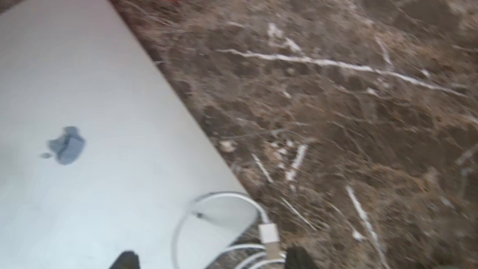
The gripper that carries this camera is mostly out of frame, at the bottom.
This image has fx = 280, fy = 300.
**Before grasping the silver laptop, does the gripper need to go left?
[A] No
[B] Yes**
B

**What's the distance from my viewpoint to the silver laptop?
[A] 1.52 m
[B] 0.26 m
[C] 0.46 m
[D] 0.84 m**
B

